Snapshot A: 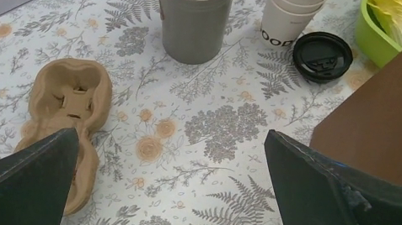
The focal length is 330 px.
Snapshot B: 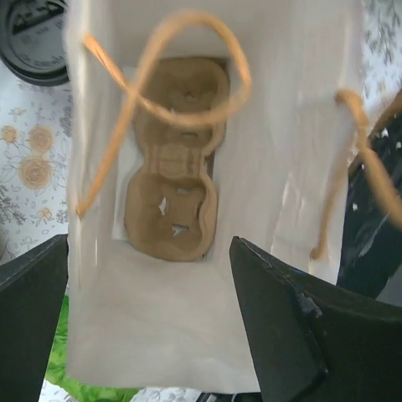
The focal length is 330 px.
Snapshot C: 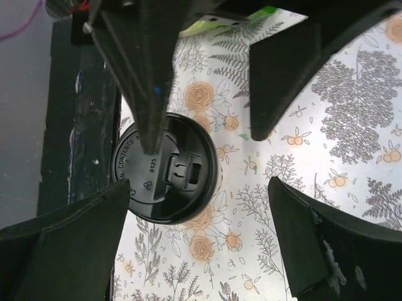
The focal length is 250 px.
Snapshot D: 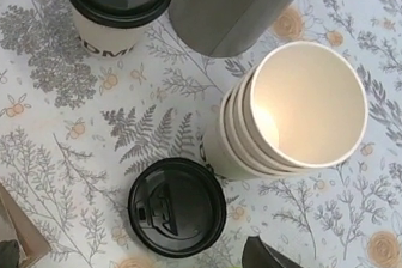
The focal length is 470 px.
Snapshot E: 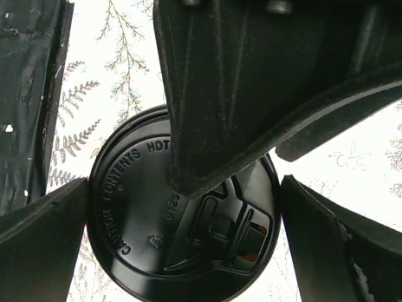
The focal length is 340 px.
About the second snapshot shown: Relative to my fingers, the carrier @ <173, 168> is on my right.
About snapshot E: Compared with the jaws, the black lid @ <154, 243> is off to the left.
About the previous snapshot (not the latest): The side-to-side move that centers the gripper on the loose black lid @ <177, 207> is 40 mm to the right.
